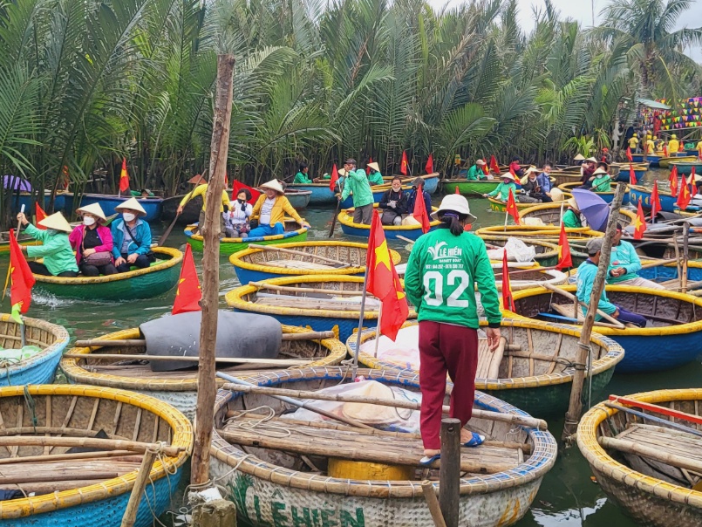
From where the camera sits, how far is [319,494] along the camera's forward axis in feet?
14.4

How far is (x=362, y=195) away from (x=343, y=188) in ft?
6.28

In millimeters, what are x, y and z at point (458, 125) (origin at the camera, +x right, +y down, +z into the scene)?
(3180, -4088, 24580)

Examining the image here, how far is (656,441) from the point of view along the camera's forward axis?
5286 millimetres

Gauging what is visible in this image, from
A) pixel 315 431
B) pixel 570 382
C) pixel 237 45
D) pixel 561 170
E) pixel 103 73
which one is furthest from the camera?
pixel 561 170

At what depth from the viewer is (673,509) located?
4.44m

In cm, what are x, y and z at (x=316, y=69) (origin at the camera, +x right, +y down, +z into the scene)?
(-87, -491, 2122)

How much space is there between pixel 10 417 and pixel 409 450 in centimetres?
279

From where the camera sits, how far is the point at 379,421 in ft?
17.7

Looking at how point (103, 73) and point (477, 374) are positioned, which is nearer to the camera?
point (477, 374)

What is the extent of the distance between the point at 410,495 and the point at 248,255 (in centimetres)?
782

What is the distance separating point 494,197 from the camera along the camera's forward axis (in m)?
21.5

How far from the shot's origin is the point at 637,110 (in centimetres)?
3239

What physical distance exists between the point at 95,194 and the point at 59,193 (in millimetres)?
1423

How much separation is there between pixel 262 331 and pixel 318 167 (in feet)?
58.7

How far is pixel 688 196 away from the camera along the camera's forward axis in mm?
17871

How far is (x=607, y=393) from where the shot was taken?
698cm

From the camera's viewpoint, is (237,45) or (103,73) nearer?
(103,73)

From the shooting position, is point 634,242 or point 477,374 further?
point 634,242

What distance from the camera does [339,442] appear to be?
5006mm

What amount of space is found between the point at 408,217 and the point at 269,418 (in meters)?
11.3

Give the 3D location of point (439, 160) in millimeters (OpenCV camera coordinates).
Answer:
(2811, -3230, 26230)

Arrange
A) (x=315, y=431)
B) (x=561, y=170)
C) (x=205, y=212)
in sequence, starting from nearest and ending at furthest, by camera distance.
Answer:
(x=205, y=212)
(x=315, y=431)
(x=561, y=170)
